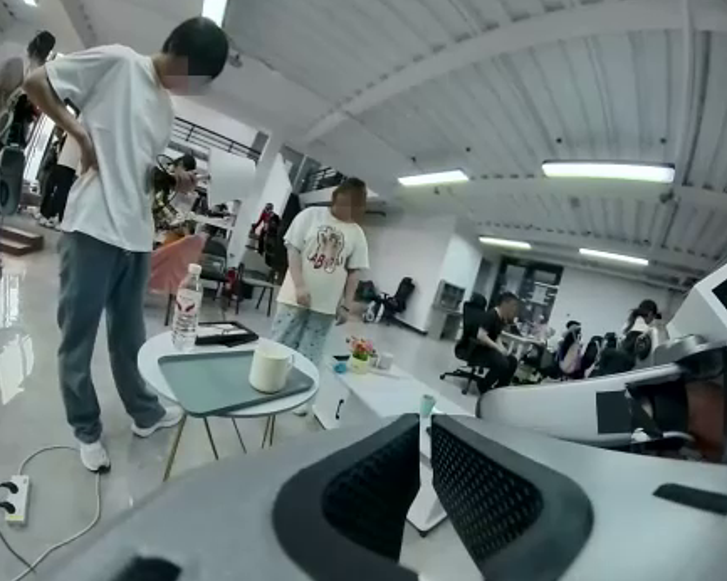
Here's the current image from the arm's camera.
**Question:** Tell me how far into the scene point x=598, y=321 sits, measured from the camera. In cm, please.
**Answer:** 376.8 centimetres

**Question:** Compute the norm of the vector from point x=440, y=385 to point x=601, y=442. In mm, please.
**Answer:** 2926 millimetres

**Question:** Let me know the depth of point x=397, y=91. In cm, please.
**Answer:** 214.1 centimetres

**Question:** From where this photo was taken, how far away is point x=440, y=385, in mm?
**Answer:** 2701 millimetres

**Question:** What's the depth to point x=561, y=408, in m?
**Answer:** 0.085 metres

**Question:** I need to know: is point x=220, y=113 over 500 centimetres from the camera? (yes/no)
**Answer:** no

